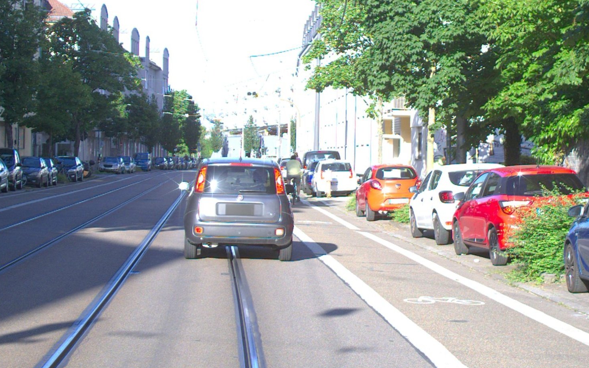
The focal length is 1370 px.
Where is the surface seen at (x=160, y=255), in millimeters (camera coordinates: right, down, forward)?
(-2023, 1071, 20851)

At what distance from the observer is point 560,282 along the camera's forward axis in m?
17.9

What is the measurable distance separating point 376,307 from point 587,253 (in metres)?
3.29

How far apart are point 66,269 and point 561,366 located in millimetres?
9008

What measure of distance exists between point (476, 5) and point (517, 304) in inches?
673

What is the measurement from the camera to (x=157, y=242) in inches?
941

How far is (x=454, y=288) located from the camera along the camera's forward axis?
16.8m

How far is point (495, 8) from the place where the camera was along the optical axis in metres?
28.7

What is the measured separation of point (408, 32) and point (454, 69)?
448 cm

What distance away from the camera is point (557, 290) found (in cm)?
1705

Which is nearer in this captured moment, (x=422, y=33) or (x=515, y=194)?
(x=515, y=194)

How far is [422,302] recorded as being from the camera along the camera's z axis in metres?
15.1

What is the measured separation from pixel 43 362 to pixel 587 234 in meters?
8.04

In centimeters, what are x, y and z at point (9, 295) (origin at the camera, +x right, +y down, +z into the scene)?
(-301, 117, 1455)

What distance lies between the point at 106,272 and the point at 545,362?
27.0 feet

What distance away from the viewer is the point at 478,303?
15.2m

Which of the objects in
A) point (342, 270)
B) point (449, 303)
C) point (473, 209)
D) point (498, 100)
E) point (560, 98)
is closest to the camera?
point (449, 303)

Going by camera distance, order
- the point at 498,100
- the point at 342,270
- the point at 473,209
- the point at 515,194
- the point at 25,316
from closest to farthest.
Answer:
the point at 25,316 < the point at 342,270 < the point at 515,194 < the point at 473,209 < the point at 498,100

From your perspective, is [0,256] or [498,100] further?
[498,100]

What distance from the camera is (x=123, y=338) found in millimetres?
11417

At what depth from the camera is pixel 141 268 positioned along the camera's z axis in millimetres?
18557

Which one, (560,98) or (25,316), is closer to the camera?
(25,316)

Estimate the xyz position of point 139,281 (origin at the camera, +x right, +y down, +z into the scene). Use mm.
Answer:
(-1873, 1170, 16604)
